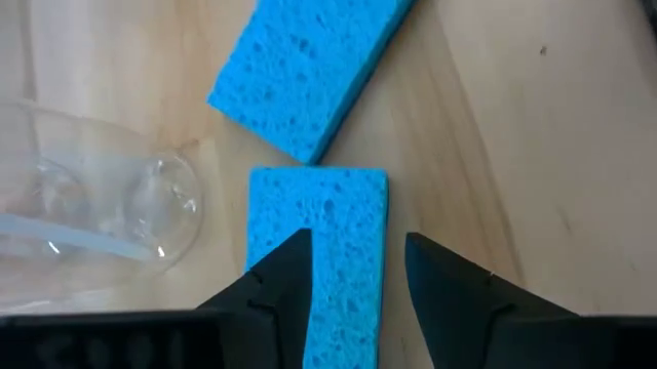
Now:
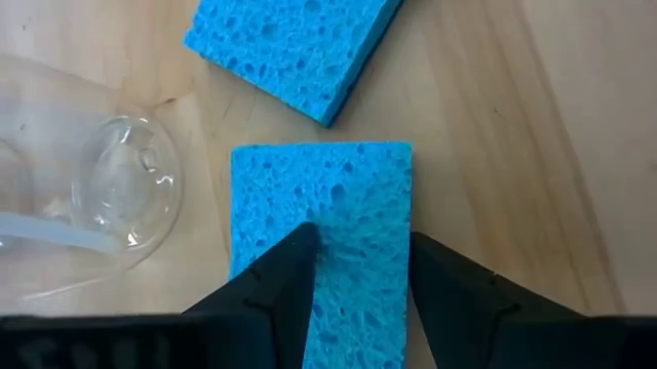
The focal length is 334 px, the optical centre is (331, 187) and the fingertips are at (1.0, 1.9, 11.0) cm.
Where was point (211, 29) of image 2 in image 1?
[228, 92]
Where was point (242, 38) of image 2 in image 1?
[250, 100]
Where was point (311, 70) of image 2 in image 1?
[300, 126]
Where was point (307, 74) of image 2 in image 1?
[297, 129]
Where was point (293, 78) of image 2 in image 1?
[286, 132]
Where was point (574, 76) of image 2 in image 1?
[498, 128]
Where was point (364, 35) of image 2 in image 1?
[338, 102]
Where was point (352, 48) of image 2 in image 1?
[330, 111]
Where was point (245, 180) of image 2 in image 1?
[260, 195]
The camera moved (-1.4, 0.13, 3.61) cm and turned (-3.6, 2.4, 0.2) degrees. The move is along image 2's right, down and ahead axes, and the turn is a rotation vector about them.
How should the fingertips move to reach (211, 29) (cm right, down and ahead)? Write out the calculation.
Match in image 1: (228, 92)
Lens distortion: small
Without the rotation = (228, 92) rotated by (3.6, -2.4, -0.2) degrees = (210, 68)
Shift in y = 68 - 29 = 39 px
Pixels from centre = 68 - 187 = -119 px
Depth = (focal length * move down - pixels from centre * move ahead) / shift = (334 * 0.13 - (-119) * 3.61) / 39 = (43.42 - (-429.59)) / 39 = 473.01 / 39 = 12.1 cm
Right of the camera = (x - centre x) * depth / focal length = (211 - 331) * 12.1 / 334 = -4.3 cm
Down from the camera = (y - centre y) * depth / focal length = (29 - 187) * 12.1 / 334 = -5.7 cm
Offset = (right, down, depth) - fingertips = (-4.3, -5.7, 12.1) - (1.0, 1.9, 11.0) = (-5.3, -7.6, 1.1) cm
Is that point where the fingertips would close? no
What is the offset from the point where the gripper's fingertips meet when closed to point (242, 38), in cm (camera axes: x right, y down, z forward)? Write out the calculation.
Match in image 1: (250, 100)
Lens distortion: small
Without the rotation = (250, 100) rotated by (3.6, -2.4, -0.2) degrees = (233, 76)
Shift in y = 76 - 38 = 38 px
Pixels from centre = 76 - 187 = -111 px
Depth = (focal length * move down - pixels from centre * move ahead) / shift = (334 * 0.13 - (-111) * 3.61) / 38 = (43.42 - (-400.71)) / 38 = 444.13 / 38 = 11.7 cm
Right of the camera = (x - centre x) * depth / focal length = (242 - 331) * 11.7 / 334 = -3.1 cm
Down from the camera = (y - centre y) * depth / focal length = (38 - 187) * 11.7 / 334 = -5.2 cm
Offset = (right, down, depth) - fingertips = (-3.1, -5.2, 11.7) - (1.0, 1.9, 11.0) = (-4.1, -7.1, 0.7) cm
Is that point where the fingertips would close? no
